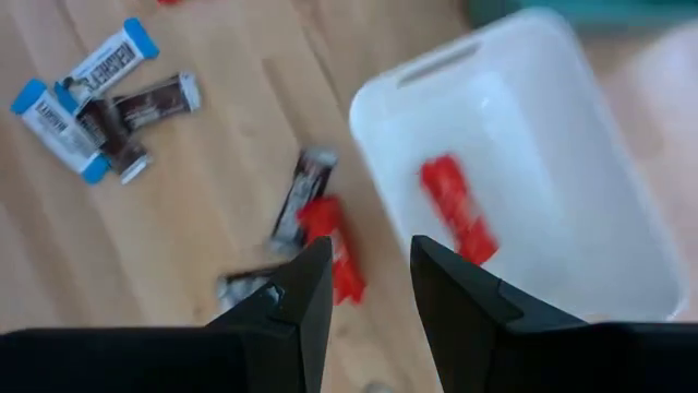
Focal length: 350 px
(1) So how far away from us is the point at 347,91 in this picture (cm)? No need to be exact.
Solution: ~29 centimetres
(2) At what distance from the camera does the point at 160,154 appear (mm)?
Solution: ~294 millimetres
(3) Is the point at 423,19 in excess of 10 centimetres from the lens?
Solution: yep
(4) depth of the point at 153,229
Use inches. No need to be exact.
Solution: ~12 inches
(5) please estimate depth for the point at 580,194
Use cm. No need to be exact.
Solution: ~25 centimetres
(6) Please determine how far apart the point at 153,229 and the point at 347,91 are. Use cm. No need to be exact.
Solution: ~20 centimetres
